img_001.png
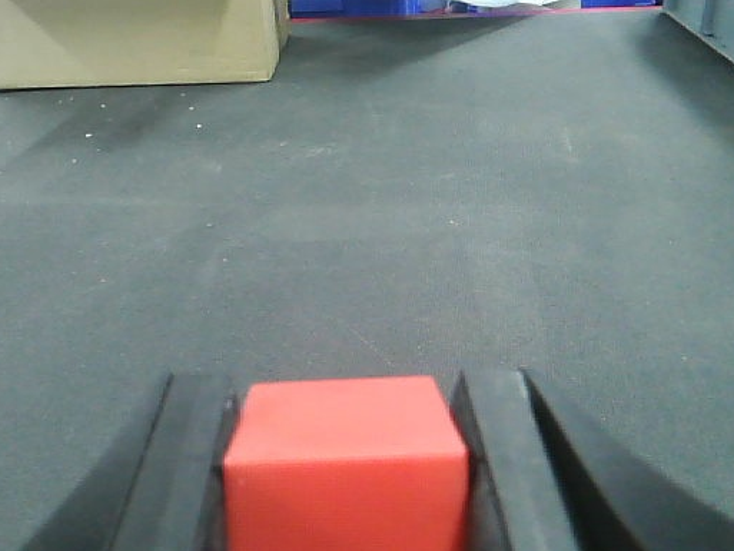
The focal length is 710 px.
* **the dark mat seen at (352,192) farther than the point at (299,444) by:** 651mm
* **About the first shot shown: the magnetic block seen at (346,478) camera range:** 94mm
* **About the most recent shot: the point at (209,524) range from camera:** 82mm
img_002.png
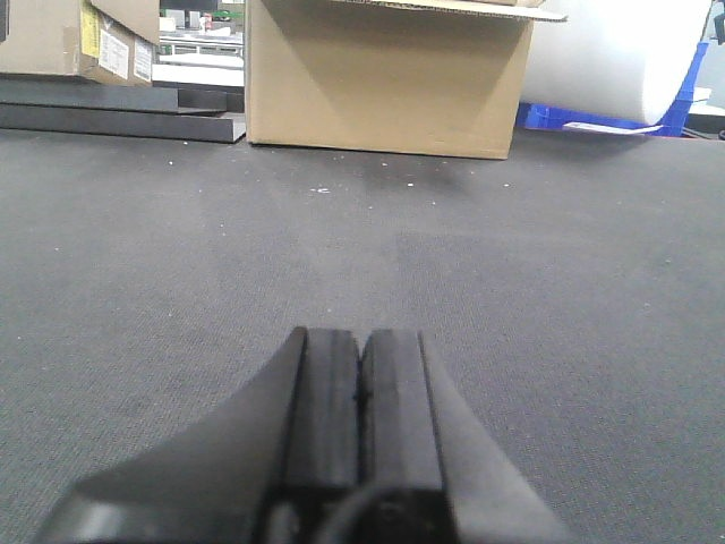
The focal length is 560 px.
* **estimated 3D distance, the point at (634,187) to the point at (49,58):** 908mm
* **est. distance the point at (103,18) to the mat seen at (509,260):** 764mm
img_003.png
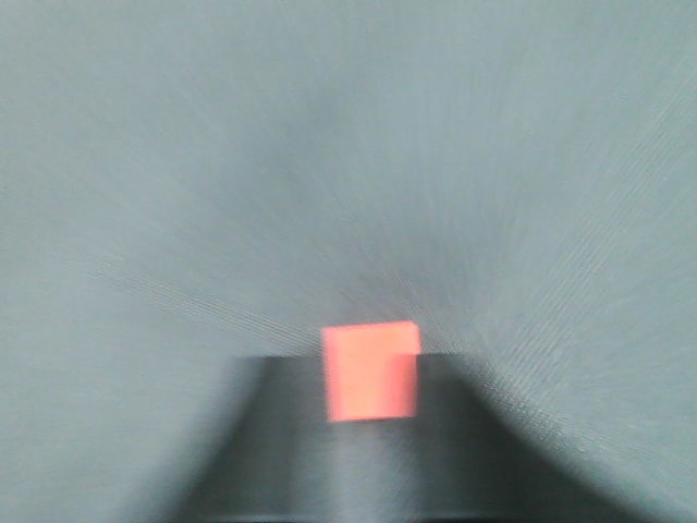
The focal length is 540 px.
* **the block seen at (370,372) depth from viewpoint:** 207mm
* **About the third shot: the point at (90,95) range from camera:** 289mm
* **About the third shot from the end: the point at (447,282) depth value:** 599mm
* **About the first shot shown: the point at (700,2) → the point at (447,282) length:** 775mm
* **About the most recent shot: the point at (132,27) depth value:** 300mm
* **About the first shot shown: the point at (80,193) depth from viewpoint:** 782mm
